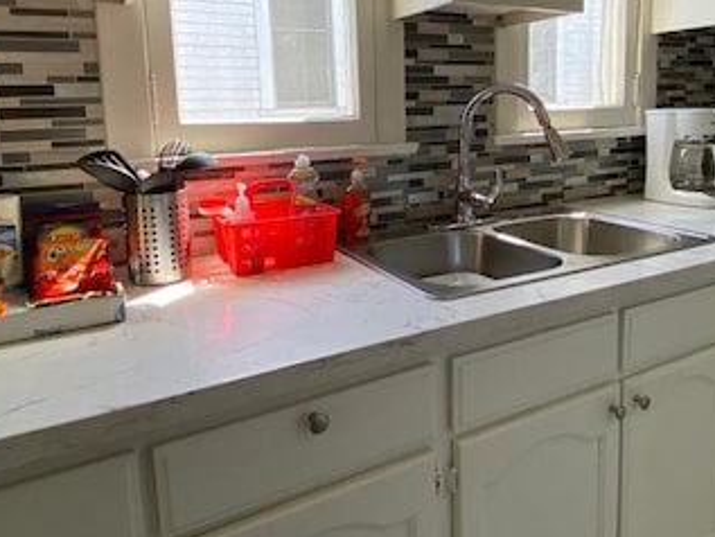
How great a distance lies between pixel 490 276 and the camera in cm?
151

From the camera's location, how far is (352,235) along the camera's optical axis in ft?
4.82

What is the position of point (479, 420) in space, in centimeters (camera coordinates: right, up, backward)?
(21, -24, -103)

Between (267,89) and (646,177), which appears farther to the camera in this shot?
(646,177)

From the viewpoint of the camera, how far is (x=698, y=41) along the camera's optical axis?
6.58 ft

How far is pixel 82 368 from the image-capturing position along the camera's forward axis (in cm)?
85

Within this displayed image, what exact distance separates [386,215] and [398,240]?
0.49 ft

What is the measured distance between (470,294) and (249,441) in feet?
1.42

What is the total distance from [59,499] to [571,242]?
4.41 ft

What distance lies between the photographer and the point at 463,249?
5.00ft

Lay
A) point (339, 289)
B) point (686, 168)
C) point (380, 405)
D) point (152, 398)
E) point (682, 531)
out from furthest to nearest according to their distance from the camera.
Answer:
point (686, 168) > point (682, 531) > point (339, 289) > point (380, 405) > point (152, 398)

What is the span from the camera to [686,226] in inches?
59.0

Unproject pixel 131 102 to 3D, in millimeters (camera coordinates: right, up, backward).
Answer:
(-466, 355, -1262)

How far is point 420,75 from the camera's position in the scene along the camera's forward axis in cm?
156

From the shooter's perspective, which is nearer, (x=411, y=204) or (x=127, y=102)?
(x=127, y=102)

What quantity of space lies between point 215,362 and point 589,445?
74 centimetres

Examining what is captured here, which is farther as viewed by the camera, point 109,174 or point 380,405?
point 109,174

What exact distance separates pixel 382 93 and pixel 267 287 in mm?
647

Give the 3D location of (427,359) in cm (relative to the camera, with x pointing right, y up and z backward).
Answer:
(11, -13, -95)

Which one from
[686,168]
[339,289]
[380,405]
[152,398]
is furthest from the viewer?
[686,168]

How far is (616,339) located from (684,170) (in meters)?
0.91

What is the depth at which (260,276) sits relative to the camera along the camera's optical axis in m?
1.23

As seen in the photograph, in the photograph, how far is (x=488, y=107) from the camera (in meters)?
1.67
